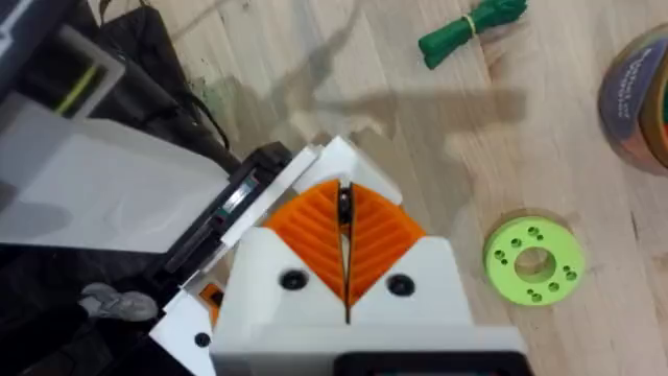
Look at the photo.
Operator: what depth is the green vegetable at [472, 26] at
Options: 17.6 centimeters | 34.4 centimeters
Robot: 34.4 centimeters
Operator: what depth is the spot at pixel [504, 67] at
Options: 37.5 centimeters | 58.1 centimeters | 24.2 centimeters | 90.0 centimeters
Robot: 37.5 centimeters
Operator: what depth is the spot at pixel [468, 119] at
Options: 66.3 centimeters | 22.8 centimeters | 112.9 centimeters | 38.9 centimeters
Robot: 38.9 centimeters
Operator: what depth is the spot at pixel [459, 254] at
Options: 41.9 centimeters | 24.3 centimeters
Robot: 41.9 centimeters
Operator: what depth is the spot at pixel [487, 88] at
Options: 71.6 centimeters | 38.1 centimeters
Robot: 38.1 centimeters
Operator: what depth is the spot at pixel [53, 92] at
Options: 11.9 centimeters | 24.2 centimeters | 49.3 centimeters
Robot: 11.9 centimeters
